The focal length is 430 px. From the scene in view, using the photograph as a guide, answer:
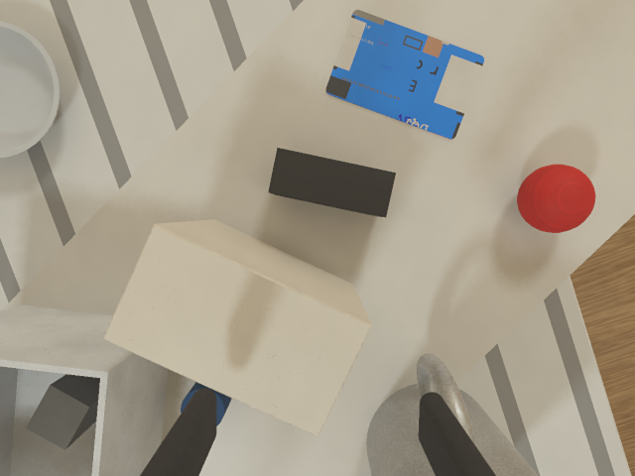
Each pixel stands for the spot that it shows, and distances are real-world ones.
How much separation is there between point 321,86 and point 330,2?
51mm

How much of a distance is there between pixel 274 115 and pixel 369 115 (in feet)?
0.19

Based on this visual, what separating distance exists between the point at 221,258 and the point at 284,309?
0.03 meters

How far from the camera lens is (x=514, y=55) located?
0.859ft

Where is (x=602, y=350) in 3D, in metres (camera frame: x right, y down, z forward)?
(0.651, 0.257, 0.970)

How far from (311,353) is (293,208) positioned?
11.7 centimetres

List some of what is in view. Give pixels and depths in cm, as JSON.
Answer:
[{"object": "card", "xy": [404, 74], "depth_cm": 26.2}, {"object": "bowl", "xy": [25, 90], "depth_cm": 26.1}, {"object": "block", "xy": [331, 182], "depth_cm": 23.0}, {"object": "bin", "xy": [78, 354], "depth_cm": 20.4}, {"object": "ball", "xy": [556, 198], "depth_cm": 23.0}, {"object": "box", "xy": [242, 319], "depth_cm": 17.1}]

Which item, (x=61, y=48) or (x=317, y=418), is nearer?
(x=317, y=418)

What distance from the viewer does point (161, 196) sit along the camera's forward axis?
0.879 ft

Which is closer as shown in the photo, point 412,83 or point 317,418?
point 317,418

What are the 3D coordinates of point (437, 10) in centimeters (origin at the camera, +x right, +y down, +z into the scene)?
(7.3, -13.9, 26.0)

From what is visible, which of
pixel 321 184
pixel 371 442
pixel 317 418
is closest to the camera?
pixel 317 418

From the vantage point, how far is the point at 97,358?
0.20 m

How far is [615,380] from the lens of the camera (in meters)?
0.97

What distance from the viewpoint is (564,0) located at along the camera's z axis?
0.26 meters

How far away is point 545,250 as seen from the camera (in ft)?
0.88

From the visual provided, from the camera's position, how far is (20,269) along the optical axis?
272 millimetres

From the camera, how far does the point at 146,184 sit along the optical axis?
268 mm
